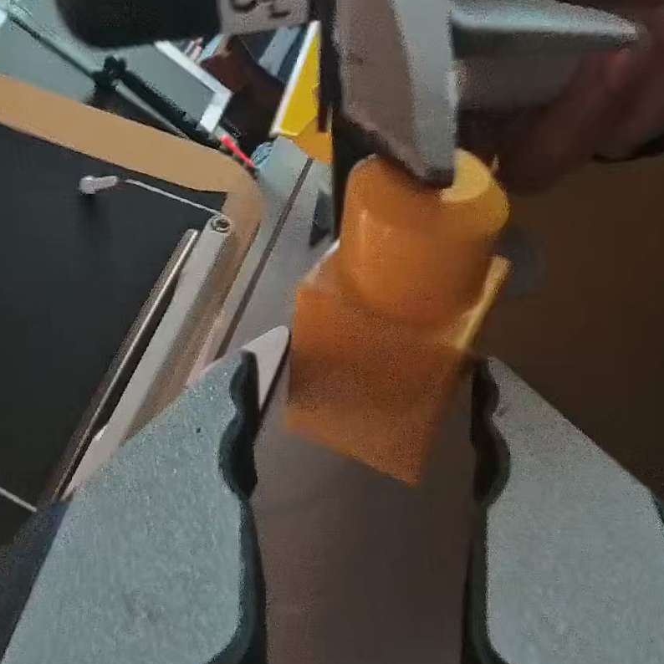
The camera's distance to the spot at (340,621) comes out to 261 millimetres.
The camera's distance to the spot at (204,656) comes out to 68 millimetres.
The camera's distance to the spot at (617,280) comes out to 252 millimetres.
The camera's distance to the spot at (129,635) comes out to 71 millimetres.
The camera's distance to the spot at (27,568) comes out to 81 millimetres.
